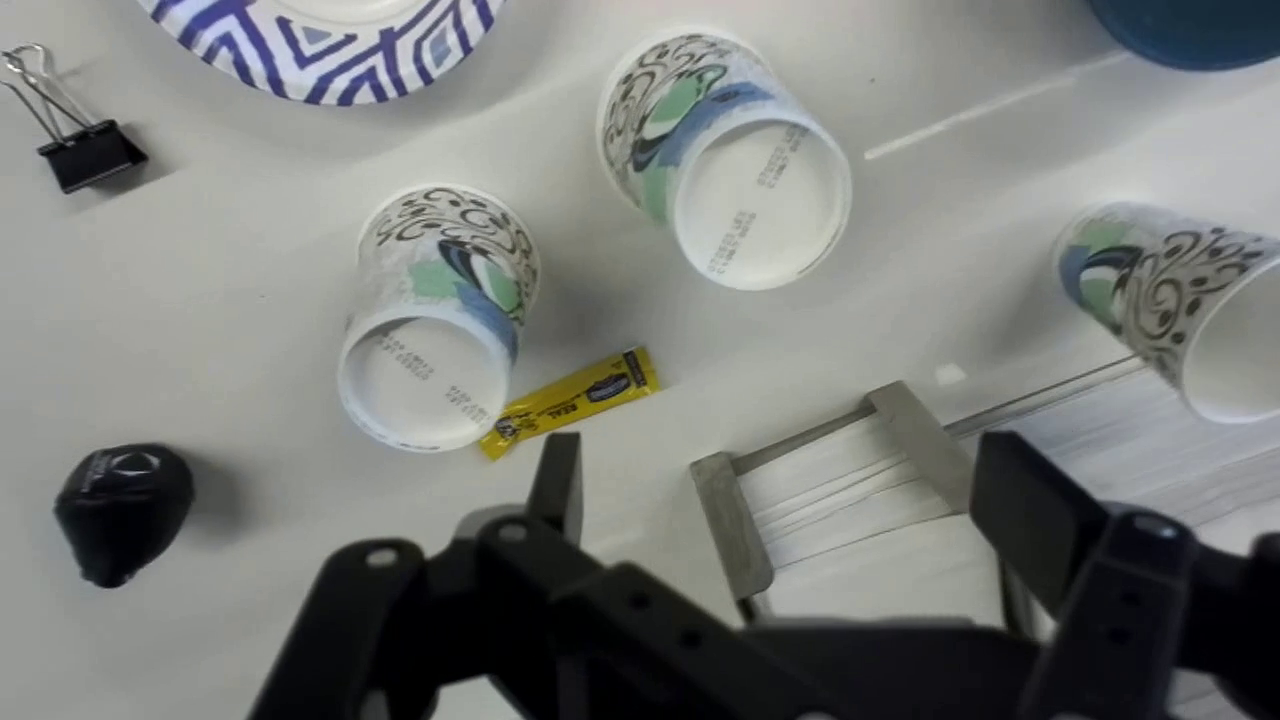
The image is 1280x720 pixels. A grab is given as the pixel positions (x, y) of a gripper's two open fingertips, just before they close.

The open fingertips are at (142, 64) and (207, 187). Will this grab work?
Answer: No

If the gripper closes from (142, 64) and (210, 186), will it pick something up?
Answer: No

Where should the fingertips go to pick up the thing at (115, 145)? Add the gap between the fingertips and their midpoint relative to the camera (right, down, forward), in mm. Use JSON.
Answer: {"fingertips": [[60, 98], [128, 198]], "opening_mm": 44, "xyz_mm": [-233, -91, 312]}

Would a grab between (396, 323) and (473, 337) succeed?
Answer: No

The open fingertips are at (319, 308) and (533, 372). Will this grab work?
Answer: Yes

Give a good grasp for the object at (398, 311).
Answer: [[324, 307], [538, 351]]

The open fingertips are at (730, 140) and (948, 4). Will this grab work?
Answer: No

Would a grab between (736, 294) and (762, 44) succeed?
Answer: Yes

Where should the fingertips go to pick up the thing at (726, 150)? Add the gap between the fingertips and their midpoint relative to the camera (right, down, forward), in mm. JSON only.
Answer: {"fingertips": [[644, 247], [817, 84]], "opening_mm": 82, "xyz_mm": [29, -70, 261]}

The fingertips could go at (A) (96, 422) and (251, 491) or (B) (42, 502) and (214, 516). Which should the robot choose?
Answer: B

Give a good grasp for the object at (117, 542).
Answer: [[44, 470], [202, 534]]

